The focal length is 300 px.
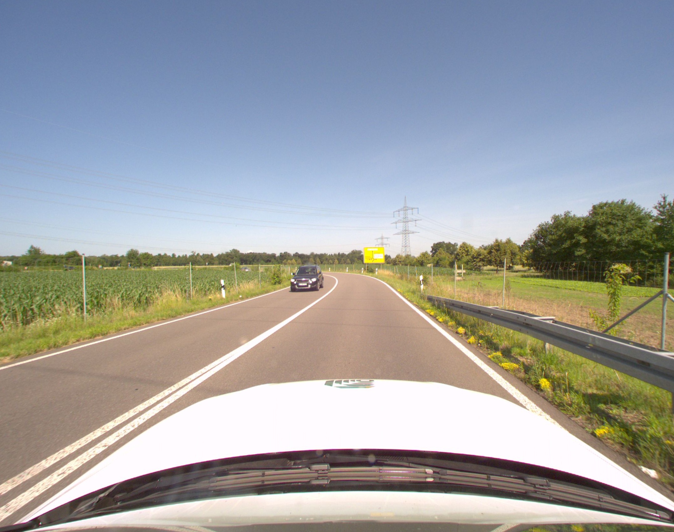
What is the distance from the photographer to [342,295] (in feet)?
51.0

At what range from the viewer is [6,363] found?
207 inches

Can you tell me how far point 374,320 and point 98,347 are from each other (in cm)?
623

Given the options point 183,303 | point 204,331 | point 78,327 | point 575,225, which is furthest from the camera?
point 575,225

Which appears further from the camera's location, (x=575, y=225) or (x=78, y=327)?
(x=575, y=225)

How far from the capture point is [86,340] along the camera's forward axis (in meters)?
6.95

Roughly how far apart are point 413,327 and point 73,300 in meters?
13.3

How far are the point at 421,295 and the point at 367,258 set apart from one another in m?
36.7

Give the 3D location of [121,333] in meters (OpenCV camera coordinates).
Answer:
(-5.33, 1.64, 7.66)

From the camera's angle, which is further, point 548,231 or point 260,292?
point 548,231

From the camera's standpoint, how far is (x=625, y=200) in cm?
3418

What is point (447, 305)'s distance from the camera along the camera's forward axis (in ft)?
29.7

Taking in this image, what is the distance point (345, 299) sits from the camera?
44.9 ft

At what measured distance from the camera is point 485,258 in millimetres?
69585

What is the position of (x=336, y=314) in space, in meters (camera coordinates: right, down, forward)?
(-0.01, 1.50, 9.48)

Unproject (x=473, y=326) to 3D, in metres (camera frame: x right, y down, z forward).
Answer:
(3.12, 1.37, 6.84)

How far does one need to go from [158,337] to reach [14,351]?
2278 mm

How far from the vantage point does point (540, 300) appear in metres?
20.3

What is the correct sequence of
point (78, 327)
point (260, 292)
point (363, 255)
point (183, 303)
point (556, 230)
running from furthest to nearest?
1. point (363, 255)
2. point (556, 230)
3. point (260, 292)
4. point (183, 303)
5. point (78, 327)

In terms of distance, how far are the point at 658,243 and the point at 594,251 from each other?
17.0 ft

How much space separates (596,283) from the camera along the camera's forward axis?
29070 mm

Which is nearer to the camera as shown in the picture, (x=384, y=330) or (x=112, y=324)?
(x=384, y=330)

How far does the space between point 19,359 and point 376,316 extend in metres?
7.56
